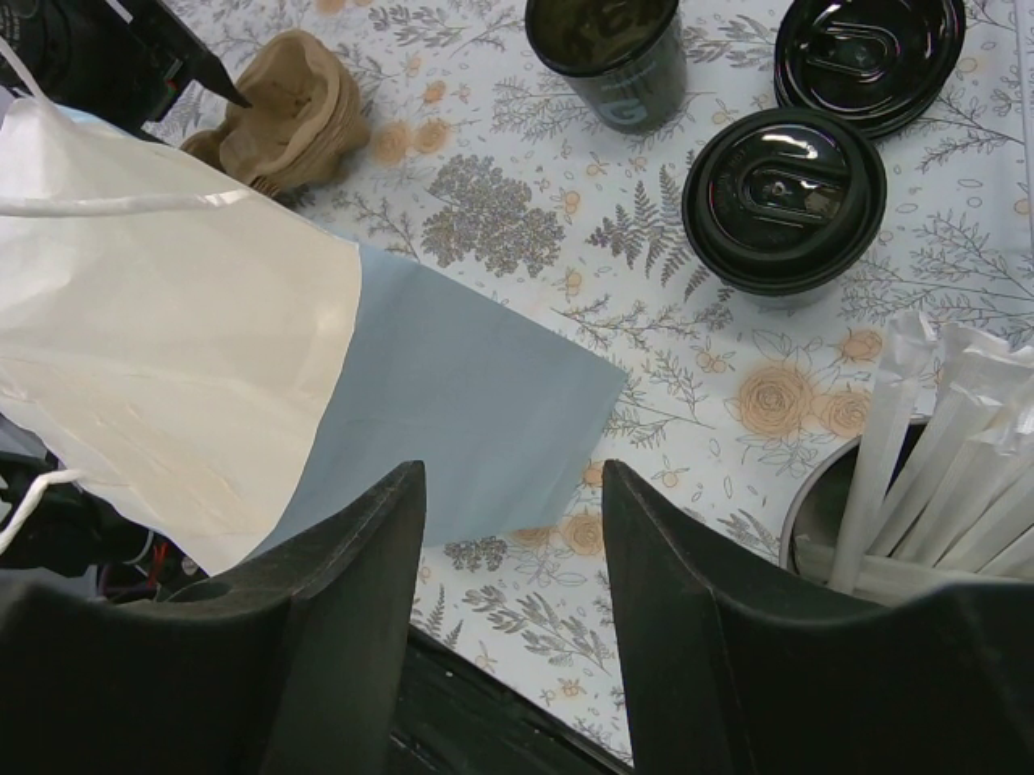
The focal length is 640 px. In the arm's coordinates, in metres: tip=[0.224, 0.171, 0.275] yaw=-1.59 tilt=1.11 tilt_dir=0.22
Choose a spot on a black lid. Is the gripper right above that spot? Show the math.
Black lid: at (870, 63)
Spot straight below the gripper: (703, 499)
Gap right in the picture ≈ 0.107 m
Gap up in the picture ≈ 0.230 m
Picture right, in the arm's axes = (cos(yaw), sin(yaw)) = (cos(-1.59), sin(-1.59)) = (-0.019, -1.000)
Picture up, in the arm's axes = (-sin(yaw), cos(yaw)) = (1.000, -0.019)
Move = gap right × picture right + gap up × picture up = 0.107 × (-0.019, -1.000) + 0.230 × (1.000, -0.019) = (0.228, -0.111) m
Target = tip + move = (0.224, 0.171) + (0.228, -0.111) = (0.452, 0.060) m
Distance to move = √(0.228² + (-0.111)²) = 0.254 m
Lined up (within 0.02 m)? 0.254 ≥ 0.02, so no
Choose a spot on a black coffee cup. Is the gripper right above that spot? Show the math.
Black coffee cup: at (640, 60)
Spot straight below the gripper: (703, 499)
Gap right in the picture ≈ -0.005 m
Gap up in the picture ≈ 0.231 m
Picture right, in the arm's axes = (cos(yaw), sin(yaw)) = (cos(-1.59), sin(-1.59)) = (-0.019, -1.000)
Picture up, in the arm's axes = (-sin(yaw), cos(yaw)) = (1.000, -0.019)
Move = gap right × picture right + gap up × picture up = -0.005 × (-0.019, -1.000) + 0.231 × (1.000, -0.019) = (0.231, 0.001) m
Target = tip + move = (0.224, 0.171) + (0.231, 0.001) = (0.455, 0.172) m
Distance to move = √(0.231² + 0.001²) = 0.231 m
Lined up (within 0.02 m)? 0.231 ≥ 0.02, so no
